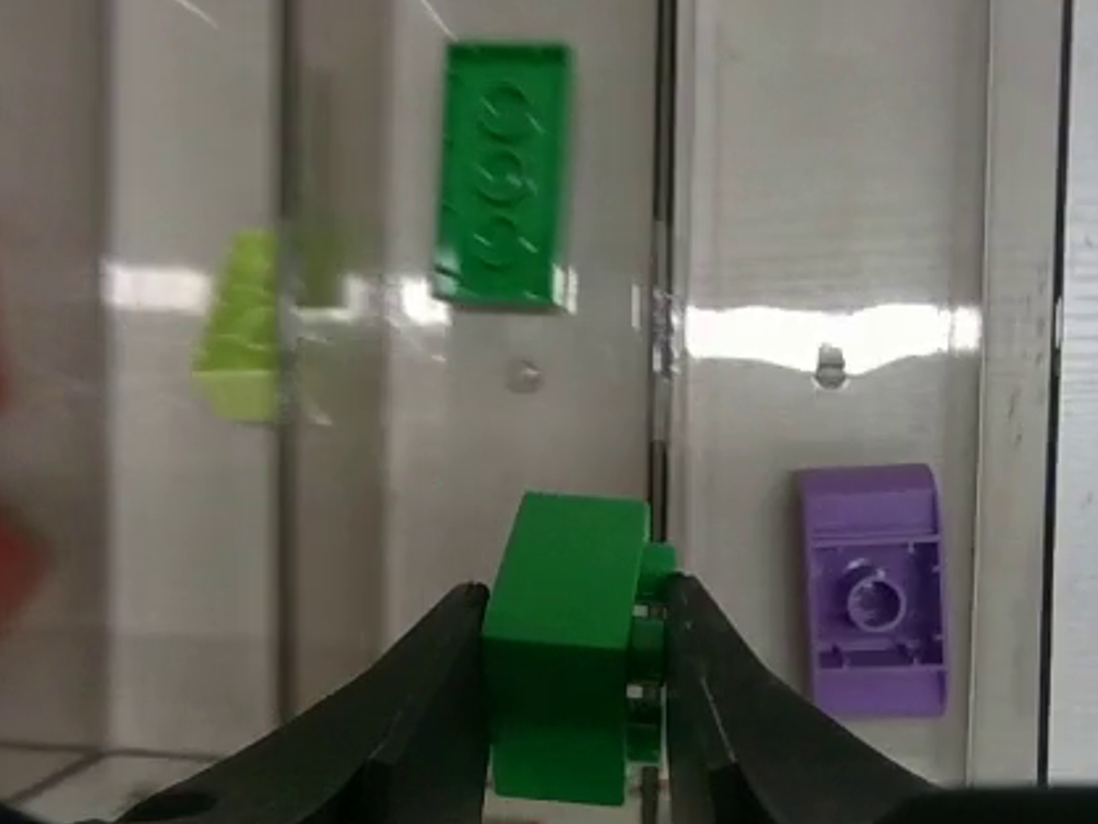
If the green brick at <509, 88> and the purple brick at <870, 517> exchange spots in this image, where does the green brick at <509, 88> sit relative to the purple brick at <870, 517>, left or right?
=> Right.
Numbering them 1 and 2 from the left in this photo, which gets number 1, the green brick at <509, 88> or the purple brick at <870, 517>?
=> The green brick.
